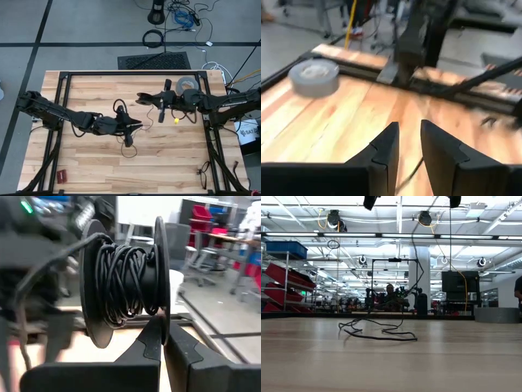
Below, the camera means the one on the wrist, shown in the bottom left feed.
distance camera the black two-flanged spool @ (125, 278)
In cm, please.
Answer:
10.7 cm.
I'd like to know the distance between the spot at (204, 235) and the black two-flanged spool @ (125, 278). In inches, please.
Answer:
163.3 in.
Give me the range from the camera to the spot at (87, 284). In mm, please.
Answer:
100 mm.
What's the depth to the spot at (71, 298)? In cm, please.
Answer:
248.5 cm.
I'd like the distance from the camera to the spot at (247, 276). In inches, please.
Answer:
116.1 in.
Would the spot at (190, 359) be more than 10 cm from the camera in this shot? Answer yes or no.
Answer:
No.
